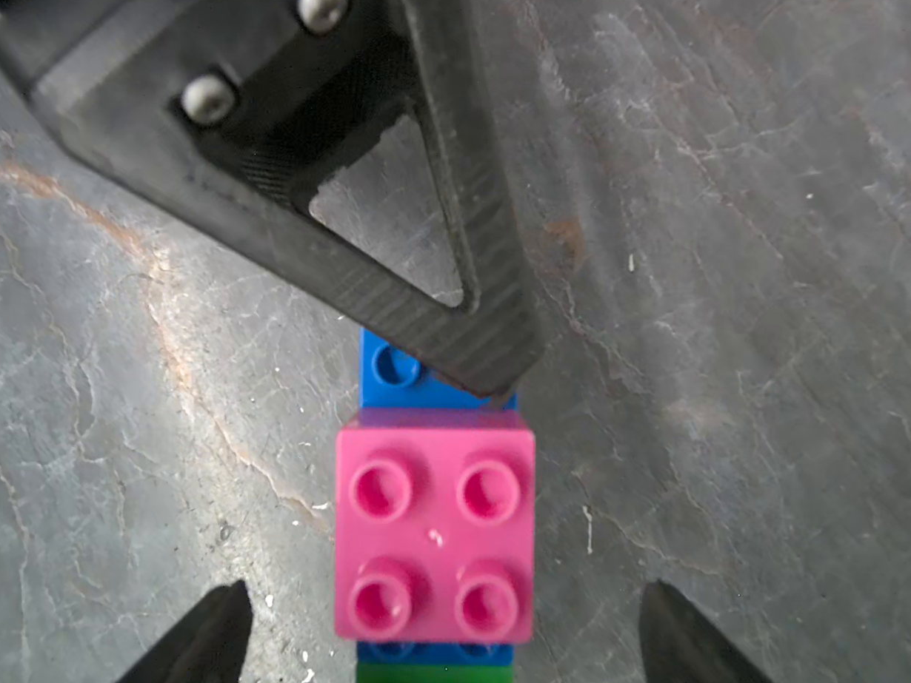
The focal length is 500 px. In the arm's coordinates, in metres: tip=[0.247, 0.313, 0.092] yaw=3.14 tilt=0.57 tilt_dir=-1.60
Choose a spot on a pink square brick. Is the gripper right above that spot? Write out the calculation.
Pink square brick: at (432, 470)
Spot straight below the gripper: (449, 611)
Gap right in the image ≈ -0.003 m
Gap up in the image ≈ 0.027 m
Image right, in the arm's axes = (cos(yaw), sin(yaw)) = (cos(3.14), sin(3.14)) = (-1.000, 0.002)
Image up, in the arm's axes = (-sin(yaw), cos(yaw)) = (-0.002, -1.000)
Move = gap right × image right + gap up × image up = -0.003 × (-1.000, 0.002) + 0.027 × (-0.002, -1.000) = (0.003, -0.027) m
Target = tip + move = (0.247, 0.313) + (0.003, -0.027) = (0.250, 0.286) m
Length of the move = √(0.003² + (-0.027)²) = 0.027 m
Lined up (within 0.02 m)? 0.027 ≥ 0.02, so no
